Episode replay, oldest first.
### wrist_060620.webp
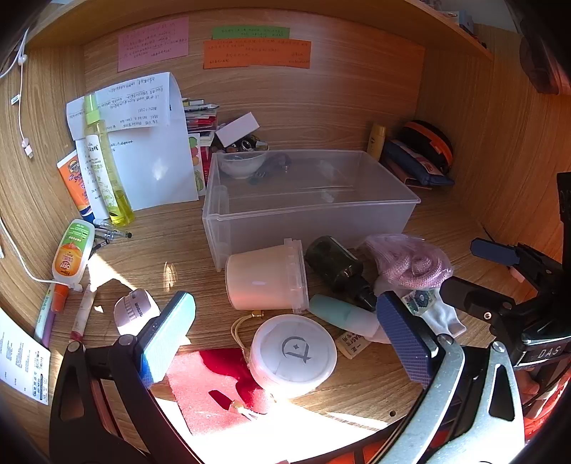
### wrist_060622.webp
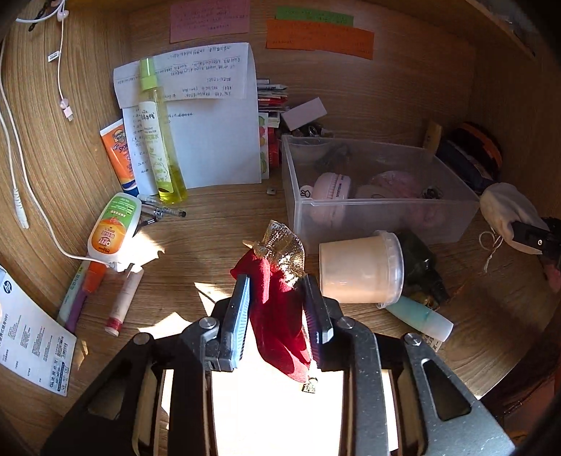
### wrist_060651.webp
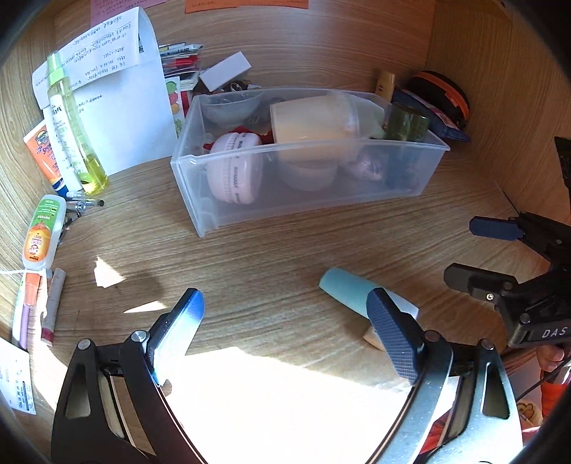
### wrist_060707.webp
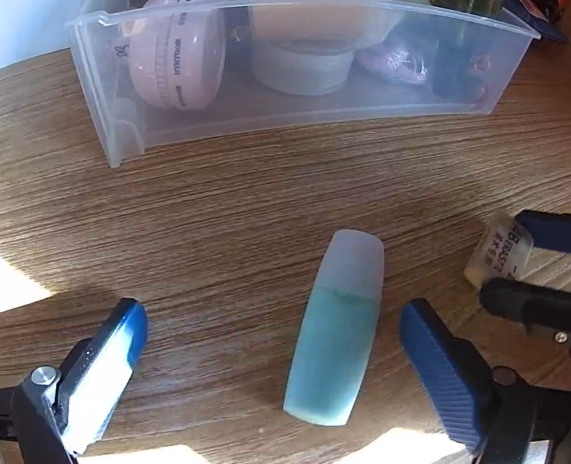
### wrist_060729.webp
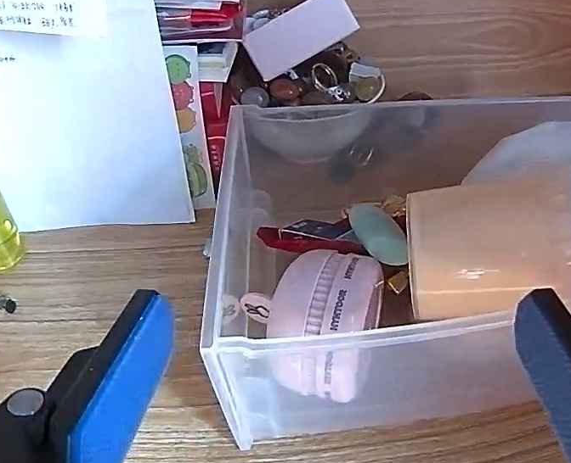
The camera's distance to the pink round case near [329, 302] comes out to 18.9 cm.
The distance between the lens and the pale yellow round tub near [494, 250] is 17.6 cm.
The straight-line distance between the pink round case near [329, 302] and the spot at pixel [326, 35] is 19.6 cm.
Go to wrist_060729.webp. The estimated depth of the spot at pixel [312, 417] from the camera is 20.3 cm.
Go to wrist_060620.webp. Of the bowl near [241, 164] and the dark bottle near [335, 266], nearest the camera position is the dark bottle.
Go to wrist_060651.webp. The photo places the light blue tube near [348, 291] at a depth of 13.8 cm.
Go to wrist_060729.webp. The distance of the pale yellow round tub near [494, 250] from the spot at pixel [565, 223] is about 2.8 cm.
